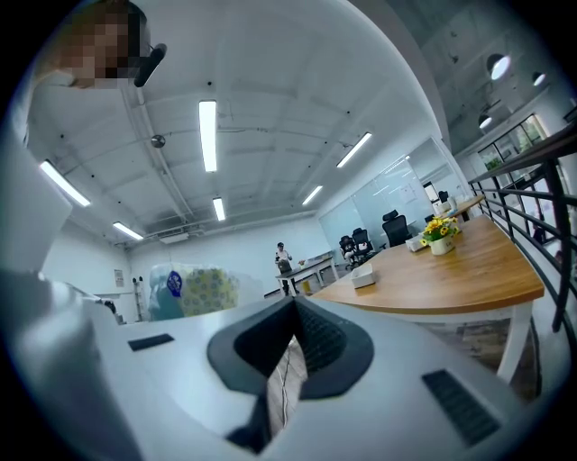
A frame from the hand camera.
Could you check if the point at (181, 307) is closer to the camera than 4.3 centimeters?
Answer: Nope
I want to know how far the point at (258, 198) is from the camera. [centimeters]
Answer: About 521.9 centimeters
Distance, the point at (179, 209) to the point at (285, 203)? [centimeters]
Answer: About 389.4 centimeters
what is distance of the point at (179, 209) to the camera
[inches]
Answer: About 136.4 inches
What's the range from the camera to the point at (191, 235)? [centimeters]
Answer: About 445.1 centimeters
